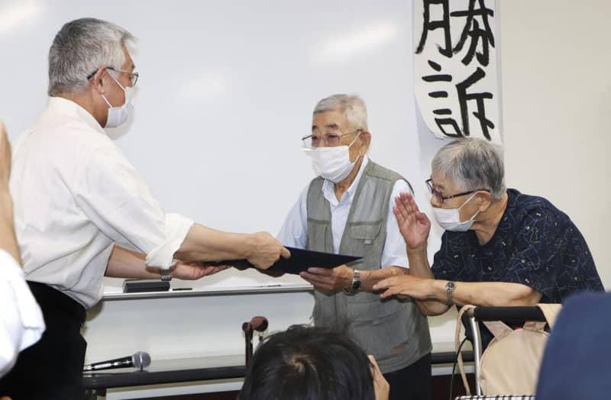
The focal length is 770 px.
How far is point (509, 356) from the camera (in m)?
1.823
